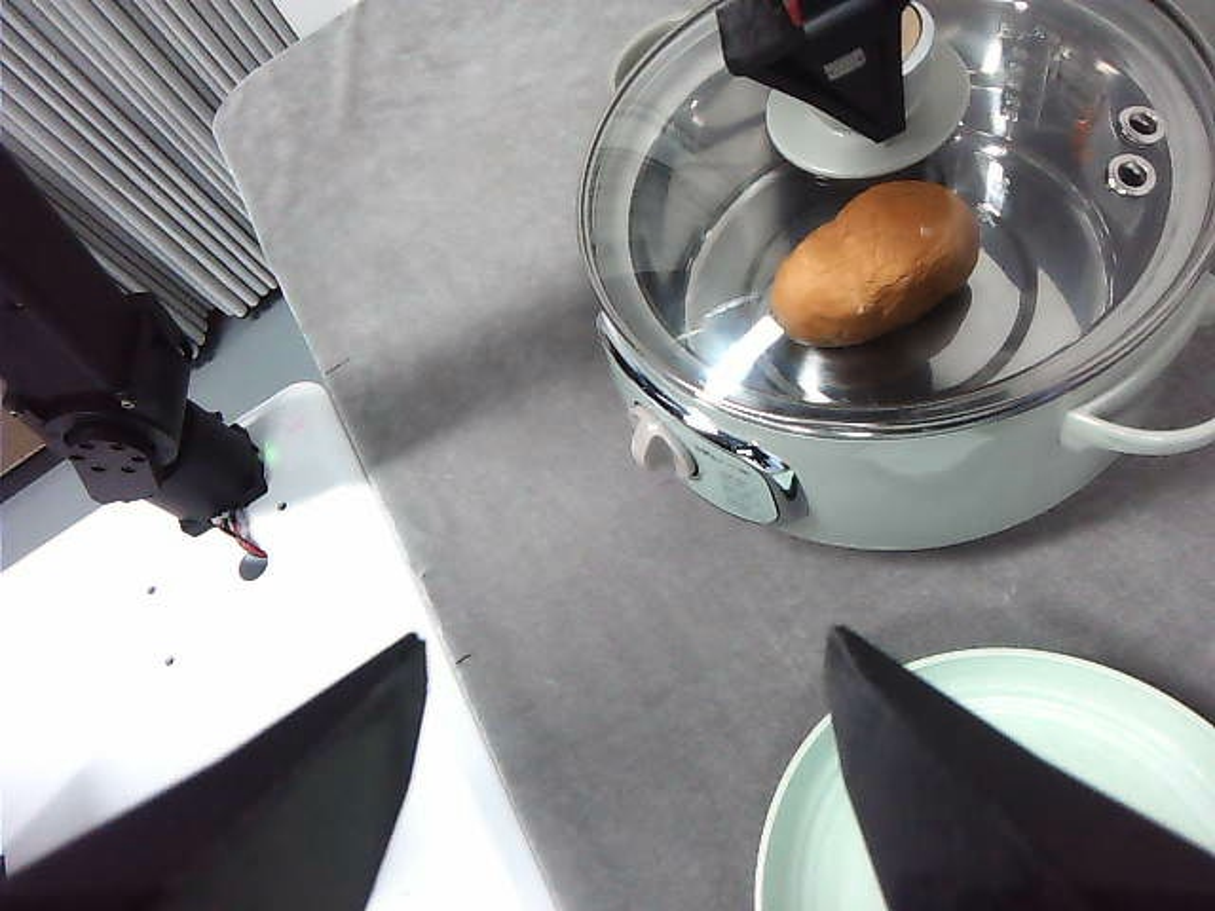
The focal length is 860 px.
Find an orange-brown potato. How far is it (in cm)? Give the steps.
Position in the image: (872, 259)
Endpoints: (837, 213), (913, 322)
Span in the image = sqrt((913 - 837)**2 + (322 - 213)**2) = 133 px
True span ~ 5.9 cm
Depth = focal length * true span / span in the image = 860 * 5.9 / 133 = 38.2 cm
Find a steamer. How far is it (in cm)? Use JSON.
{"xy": [893, 456], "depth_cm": 29.9}
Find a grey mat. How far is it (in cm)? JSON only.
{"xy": [572, 568], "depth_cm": 44.9}
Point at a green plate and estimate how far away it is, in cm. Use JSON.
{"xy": [1119, 733], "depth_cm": 34.1}
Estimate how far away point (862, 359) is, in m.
0.409
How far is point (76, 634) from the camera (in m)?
0.522
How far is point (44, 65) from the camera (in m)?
1.222
